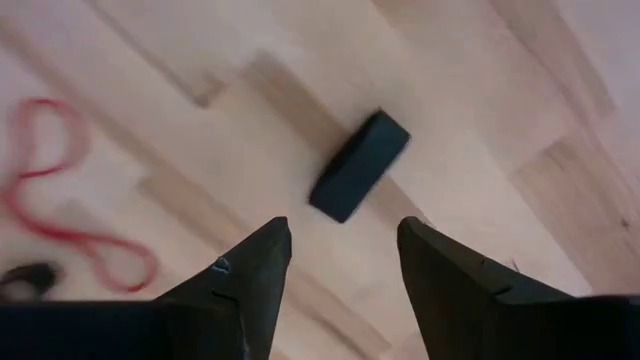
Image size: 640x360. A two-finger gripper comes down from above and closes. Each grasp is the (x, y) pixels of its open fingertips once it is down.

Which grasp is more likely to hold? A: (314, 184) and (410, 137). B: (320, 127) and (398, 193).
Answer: B

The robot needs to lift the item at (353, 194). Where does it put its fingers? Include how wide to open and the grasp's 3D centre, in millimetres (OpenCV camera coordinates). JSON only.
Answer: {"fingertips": [[324, 139], [389, 187]], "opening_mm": 41, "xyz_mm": [19, -6, 160]}

